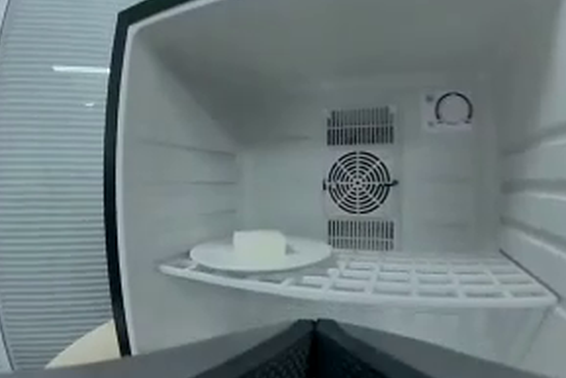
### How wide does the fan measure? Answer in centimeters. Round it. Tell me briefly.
8 centimeters or so.

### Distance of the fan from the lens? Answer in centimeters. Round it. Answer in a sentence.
The fan sits about 38 centimeters away.

